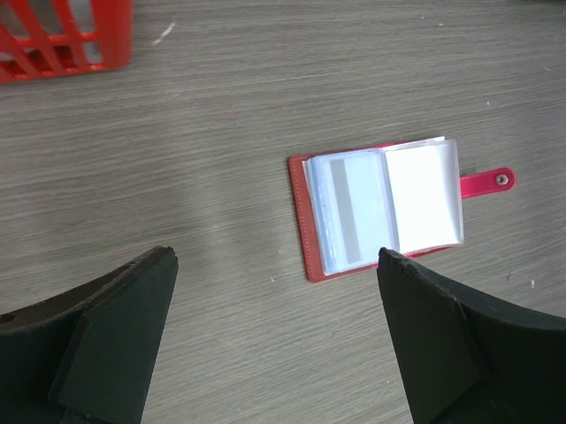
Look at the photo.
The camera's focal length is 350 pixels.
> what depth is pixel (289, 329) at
277 millimetres, roughly.
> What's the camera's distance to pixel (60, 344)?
71 millimetres.
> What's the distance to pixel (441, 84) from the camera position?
Looks like 329 millimetres.
